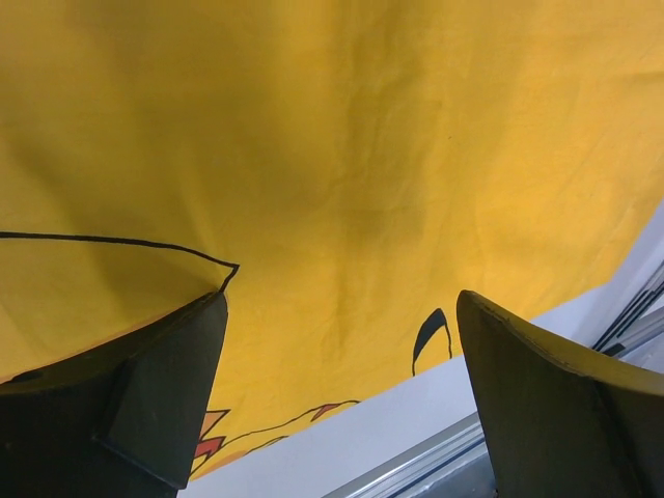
### Which one is closer up, pixel (571,393) or pixel (310,460)?
pixel (571,393)

### dist pixel (571,393) to pixel (310,460)?
25.2 cm

### So how far away from us is pixel (129,280) in this picture?
12.9 cm

